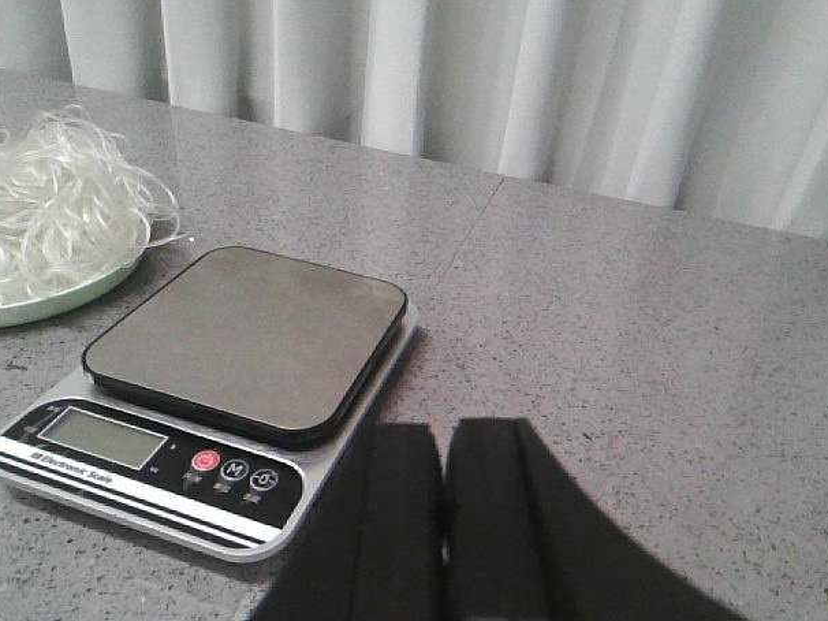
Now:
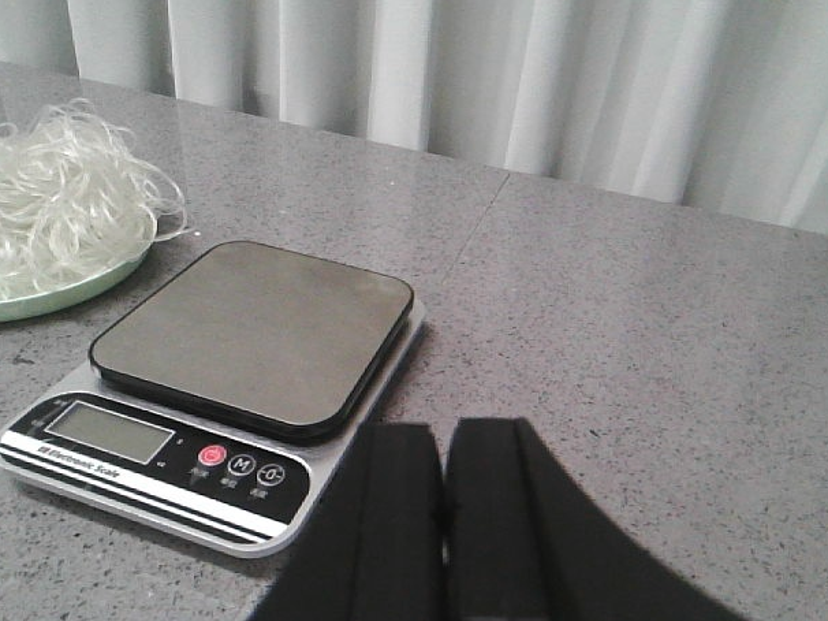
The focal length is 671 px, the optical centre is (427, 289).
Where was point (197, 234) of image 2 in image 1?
[191, 240]
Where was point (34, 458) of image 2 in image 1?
[27, 465]
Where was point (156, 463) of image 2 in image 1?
[149, 468]
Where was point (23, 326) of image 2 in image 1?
[16, 332]
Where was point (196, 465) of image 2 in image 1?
[189, 471]
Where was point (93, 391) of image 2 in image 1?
[86, 397]
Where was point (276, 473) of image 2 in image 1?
[269, 478]
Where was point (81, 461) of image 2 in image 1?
[73, 467]
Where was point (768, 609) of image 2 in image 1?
[759, 610]
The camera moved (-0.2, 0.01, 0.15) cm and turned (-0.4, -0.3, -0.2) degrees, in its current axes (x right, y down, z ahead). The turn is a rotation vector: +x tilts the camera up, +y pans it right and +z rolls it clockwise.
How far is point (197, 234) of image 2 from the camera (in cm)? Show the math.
In image 1: (191, 240)
Lens distortion: small
With the camera's turn undone = (191, 240) rotated by (0.4, 0.3, 0.2) degrees = (195, 235)
Parallax in x = 195 - 197 = -2 px, too small to triangulate
Depth by eye ~ 51.6 cm
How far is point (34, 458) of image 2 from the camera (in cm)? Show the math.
In image 1: (27, 465)
Lens distortion: small
With the camera's turn undone = (27, 465) rotated by (0.4, 0.3, 0.2) degrees = (32, 458)
Parallax in x = 32 - 34 = -2 px, too small to triangulate
Depth by eye ~ 29.4 cm
